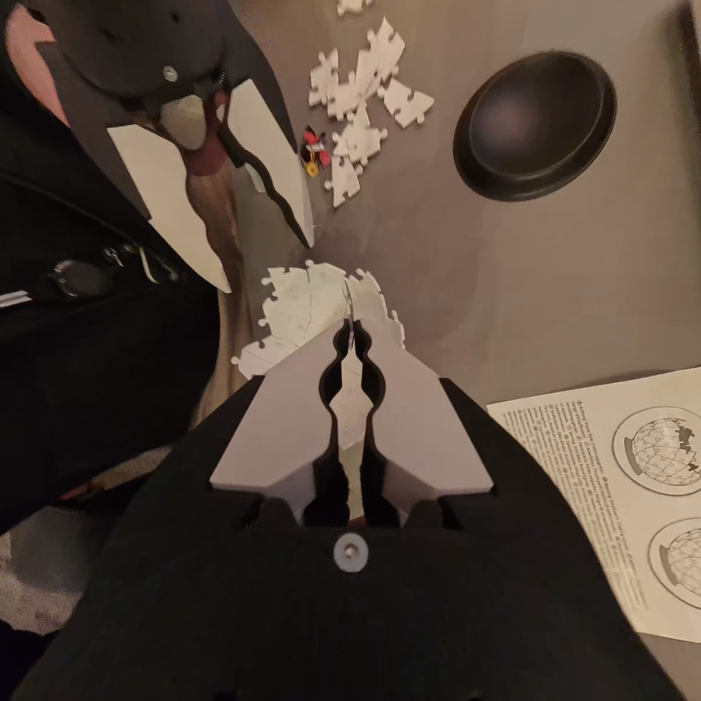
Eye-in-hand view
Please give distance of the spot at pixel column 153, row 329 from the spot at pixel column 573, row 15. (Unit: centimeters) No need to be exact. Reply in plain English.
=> Close to 37 cm.
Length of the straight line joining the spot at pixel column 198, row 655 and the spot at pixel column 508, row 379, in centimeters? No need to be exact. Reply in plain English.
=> Close to 21 cm.
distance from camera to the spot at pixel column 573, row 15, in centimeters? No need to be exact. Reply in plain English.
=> It's about 18 cm away.
